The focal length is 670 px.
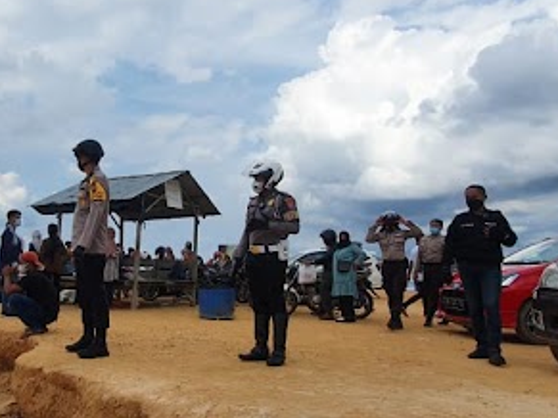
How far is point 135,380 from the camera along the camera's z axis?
15.8 ft

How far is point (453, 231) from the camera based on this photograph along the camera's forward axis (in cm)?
700

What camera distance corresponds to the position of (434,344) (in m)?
8.51

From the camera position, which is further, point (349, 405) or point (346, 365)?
point (346, 365)

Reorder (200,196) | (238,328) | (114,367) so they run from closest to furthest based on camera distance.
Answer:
(114,367) → (238,328) → (200,196)

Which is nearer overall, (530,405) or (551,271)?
(530,405)

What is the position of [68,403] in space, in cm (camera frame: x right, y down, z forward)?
(-161, 149, 493)

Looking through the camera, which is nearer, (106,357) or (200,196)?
(106,357)

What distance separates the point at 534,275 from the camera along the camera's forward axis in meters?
8.91

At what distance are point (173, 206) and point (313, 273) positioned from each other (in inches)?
111

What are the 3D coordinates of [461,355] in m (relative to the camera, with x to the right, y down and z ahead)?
(1.80, 1.50, 7.32)

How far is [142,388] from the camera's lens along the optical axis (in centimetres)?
456

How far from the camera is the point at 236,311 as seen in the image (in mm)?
13053

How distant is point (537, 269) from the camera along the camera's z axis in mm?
8949

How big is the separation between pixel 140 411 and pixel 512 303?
5873 millimetres

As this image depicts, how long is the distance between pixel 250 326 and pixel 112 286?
3434mm

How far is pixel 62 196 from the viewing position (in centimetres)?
1333

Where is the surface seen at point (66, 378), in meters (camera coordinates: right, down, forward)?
(-1.66, 1.33, 5.04)

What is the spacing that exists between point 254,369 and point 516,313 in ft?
14.6

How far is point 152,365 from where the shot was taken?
551 centimetres

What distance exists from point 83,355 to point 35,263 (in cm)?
214

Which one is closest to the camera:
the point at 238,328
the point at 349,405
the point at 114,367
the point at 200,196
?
the point at 349,405

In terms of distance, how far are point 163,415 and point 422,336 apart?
5990 millimetres
